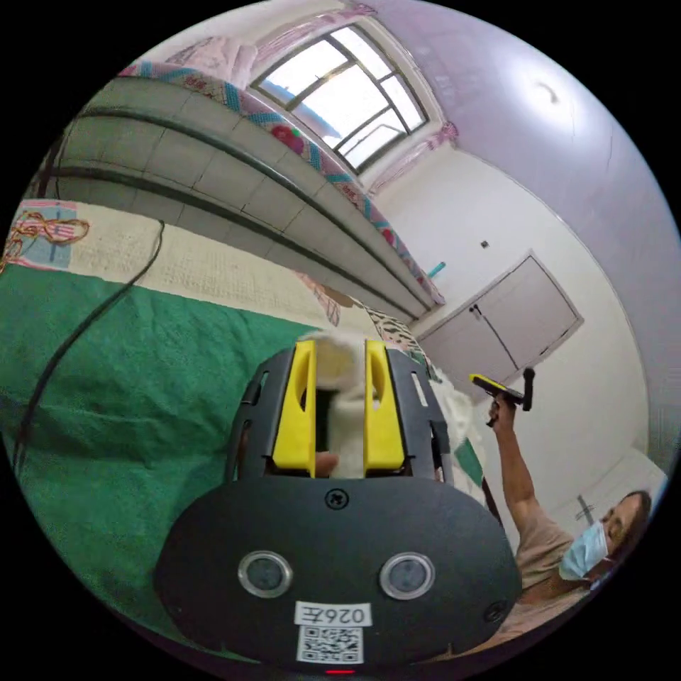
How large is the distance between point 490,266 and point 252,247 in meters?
2.74

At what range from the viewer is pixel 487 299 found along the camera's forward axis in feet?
6.86

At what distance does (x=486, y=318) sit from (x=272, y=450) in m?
2.76

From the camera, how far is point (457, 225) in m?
2.33

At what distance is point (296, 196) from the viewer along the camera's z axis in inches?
27.48

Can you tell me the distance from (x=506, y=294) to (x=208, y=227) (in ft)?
9.59

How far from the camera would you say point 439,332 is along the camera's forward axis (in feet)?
8.09

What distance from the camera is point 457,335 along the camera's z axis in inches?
91.48

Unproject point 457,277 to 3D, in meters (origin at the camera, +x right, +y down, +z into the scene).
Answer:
(1.540, -0.938, 2.344)

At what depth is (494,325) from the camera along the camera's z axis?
2035mm

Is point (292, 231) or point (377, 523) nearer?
point (377, 523)

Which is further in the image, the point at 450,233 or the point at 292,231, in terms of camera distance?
the point at 450,233

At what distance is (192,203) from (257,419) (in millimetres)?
913

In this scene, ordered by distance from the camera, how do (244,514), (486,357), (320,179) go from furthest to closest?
(486,357), (320,179), (244,514)

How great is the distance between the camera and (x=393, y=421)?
2.97 inches

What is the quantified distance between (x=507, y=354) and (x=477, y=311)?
0.65 m

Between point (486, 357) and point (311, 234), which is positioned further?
point (486, 357)

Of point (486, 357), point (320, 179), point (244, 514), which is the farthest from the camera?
point (486, 357)

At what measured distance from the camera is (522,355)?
1.80m

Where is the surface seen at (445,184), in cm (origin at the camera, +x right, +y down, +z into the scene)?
(173.4, -275.3, 241.9)

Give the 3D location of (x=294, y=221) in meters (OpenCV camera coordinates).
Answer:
(-0.227, -0.583, 0.806)

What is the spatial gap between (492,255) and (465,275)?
1.630 feet

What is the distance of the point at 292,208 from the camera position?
0.75m
